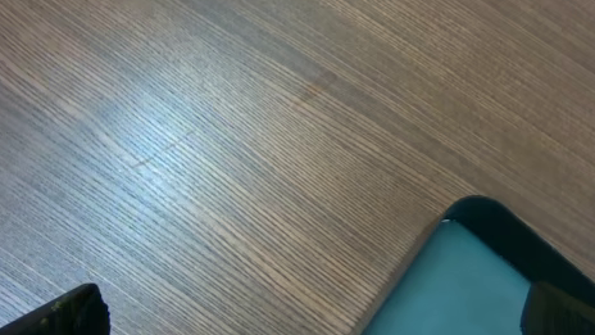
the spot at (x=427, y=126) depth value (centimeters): 29
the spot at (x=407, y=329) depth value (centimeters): 25
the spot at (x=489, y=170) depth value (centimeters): 28
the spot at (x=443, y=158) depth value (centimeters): 28
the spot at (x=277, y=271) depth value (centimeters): 25
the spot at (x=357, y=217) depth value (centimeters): 26
